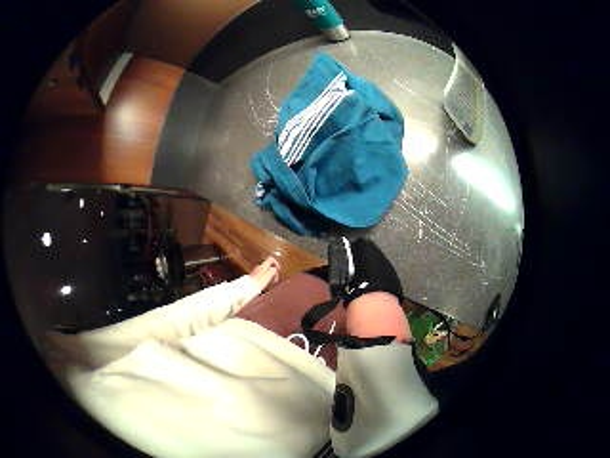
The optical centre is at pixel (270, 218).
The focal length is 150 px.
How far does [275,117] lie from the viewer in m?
0.326

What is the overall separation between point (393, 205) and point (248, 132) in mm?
396

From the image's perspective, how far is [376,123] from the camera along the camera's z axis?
169mm

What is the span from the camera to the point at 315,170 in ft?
0.754

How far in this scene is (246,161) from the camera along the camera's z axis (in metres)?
0.389

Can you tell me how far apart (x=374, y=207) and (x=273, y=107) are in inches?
13.39

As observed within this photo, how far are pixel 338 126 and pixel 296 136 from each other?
68mm

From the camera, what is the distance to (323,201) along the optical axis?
0.802ft

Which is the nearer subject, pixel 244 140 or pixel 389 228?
pixel 389 228

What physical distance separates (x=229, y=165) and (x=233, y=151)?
0.143ft

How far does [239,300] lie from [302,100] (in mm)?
521

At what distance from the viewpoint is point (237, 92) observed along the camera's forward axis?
0.437 m

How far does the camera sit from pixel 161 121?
1.574 ft

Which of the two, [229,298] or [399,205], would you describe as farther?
[229,298]

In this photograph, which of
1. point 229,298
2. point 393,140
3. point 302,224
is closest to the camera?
point 393,140

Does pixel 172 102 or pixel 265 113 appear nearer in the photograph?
pixel 265 113

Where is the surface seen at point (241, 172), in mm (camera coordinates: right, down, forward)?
(-84, -132, 404)

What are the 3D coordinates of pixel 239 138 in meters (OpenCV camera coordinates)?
(-0.096, -0.247, 0.412)

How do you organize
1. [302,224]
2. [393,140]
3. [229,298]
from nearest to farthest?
[393,140] < [302,224] < [229,298]

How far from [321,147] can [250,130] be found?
263 mm

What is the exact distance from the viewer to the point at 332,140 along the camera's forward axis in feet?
0.648

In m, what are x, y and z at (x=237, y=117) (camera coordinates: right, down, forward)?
(-0.111, -0.339, 0.424)

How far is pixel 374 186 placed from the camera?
0.647 feet
